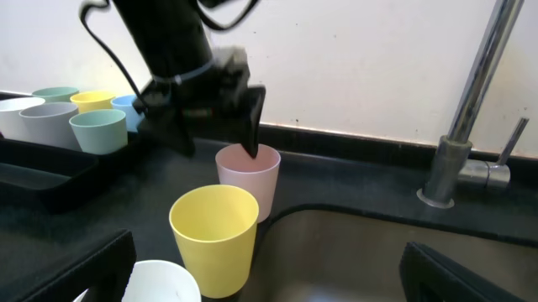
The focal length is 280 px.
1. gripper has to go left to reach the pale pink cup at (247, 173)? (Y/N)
Y.
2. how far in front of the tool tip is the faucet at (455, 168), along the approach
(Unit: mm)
The faucet at (455, 168) is 234 mm ahead.
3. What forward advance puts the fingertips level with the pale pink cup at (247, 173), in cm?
17.8 cm more.
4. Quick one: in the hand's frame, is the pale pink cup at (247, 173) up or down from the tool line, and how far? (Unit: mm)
The gripper should go 81 mm down.
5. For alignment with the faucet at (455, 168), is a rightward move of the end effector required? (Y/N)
Y.
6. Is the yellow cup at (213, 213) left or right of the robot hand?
I'd say left.
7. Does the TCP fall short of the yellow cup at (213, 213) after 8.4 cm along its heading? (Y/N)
Y.
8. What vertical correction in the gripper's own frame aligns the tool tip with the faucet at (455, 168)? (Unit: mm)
The TCP, moving up or down in the gripper's frame to center on the faucet at (455, 168), needs to go 106 mm down.
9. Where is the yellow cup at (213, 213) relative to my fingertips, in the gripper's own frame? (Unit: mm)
Go 56 mm left, 104 mm down and 140 mm forward.
